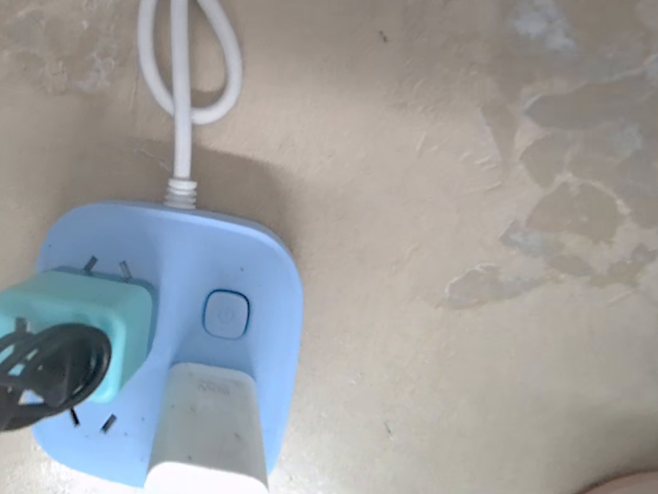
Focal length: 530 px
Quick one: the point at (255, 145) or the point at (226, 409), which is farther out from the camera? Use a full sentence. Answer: Out of the point at (226, 409) and the point at (255, 145), the one further from the camera is the point at (255, 145).
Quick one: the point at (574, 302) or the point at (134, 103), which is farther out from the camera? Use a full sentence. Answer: Out of the point at (134, 103) and the point at (574, 302), the one further from the camera is the point at (574, 302).
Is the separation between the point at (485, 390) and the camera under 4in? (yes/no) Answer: No
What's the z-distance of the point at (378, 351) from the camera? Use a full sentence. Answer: From the lens, the point at (378, 351) is about 8.9in away.
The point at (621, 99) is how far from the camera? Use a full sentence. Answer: The depth at the point at (621, 99) is 8.9in.
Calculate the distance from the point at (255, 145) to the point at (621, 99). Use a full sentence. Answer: Measured point to point, the point at (255, 145) and the point at (621, 99) are 5.0in apart.
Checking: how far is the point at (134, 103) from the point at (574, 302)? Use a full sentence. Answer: The estimated distance from the point at (574, 302) to the point at (134, 103) is 7.0in.
